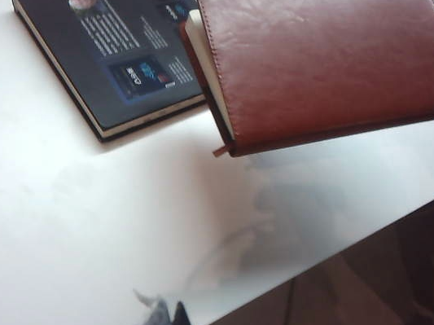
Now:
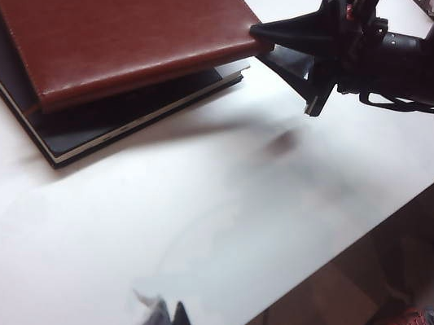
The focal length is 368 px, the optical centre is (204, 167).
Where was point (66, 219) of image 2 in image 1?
[109, 186]
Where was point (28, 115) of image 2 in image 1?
[82, 93]
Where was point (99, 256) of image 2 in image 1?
[136, 219]
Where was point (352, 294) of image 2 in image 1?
[378, 308]
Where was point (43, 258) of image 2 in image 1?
[89, 216]
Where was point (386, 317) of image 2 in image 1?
out of view
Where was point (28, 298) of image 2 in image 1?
[75, 248]
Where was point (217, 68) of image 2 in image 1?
hidden
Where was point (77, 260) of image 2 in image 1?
[117, 221]
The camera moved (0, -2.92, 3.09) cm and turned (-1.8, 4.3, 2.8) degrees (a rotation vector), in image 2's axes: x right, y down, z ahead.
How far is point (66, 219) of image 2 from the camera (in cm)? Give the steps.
Match in image 1: (109, 186)
Lens distortion: small
Corrected for the turn = (109, 186) rotated by (1.8, -4.3, -2.8) degrees = (80, 180)
Parallax in y = 180 - 219 = -39 px
Pixels from centre = 180 - 167 = 13 px
Depth = (focal length * move down - pixels from centre * move ahead) / parallax = (368 * (-2.92) - 13 * 3.09) / (-39) = (-1074.56 - 40.17) / (-39) = -1114.73 / (-39) = 28.6 cm
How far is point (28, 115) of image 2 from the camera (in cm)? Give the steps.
Match in image 1: (82, 93)
Lens distortion: small
Corrected for the turn = (82, 93) rotated by (1.8, -4.3, -2.8) degrees = (46, 86)
Parallax in y = 86 - 115 = -29 px
Pixels from centre = 86 - 167 = -81 px
Depth = (focal length * move down - pixels from centre * move ahead) / parallax = (368 * (-2.92) - (-81) * 3.09) / (-29) = (-1074.56 - (-250.29)) / (-29) = -824.27 / (-29) = 28.4 cm
